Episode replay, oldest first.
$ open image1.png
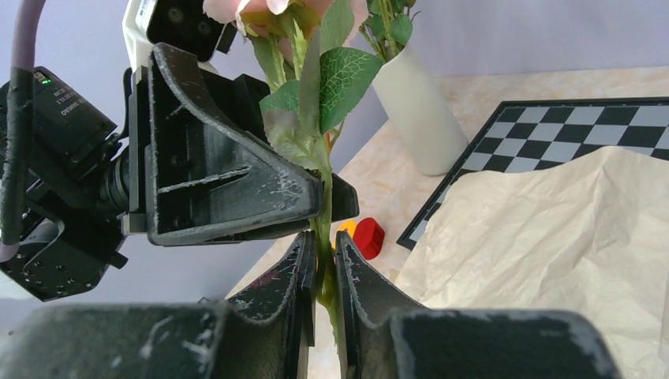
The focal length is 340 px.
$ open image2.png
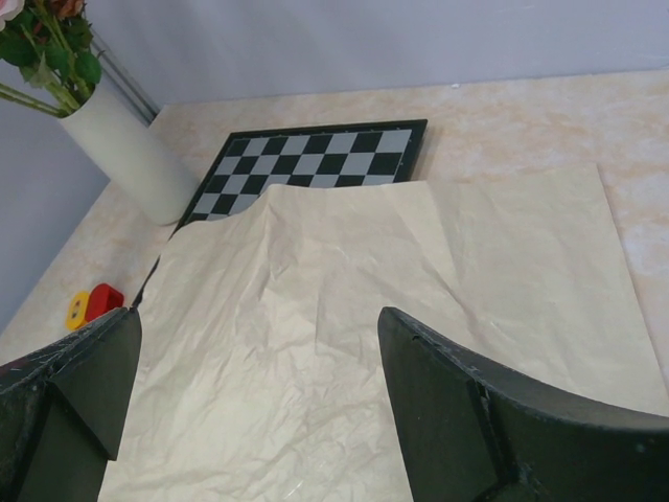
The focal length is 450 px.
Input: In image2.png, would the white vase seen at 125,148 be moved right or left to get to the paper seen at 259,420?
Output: right
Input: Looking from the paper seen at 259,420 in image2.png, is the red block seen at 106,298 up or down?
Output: up
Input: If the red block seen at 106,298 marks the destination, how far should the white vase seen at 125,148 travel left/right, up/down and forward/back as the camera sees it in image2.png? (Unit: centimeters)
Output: left: 3.7 cm; down: 20.1 cm; forward: 3.3 cm
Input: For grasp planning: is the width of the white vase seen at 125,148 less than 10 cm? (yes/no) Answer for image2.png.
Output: yes
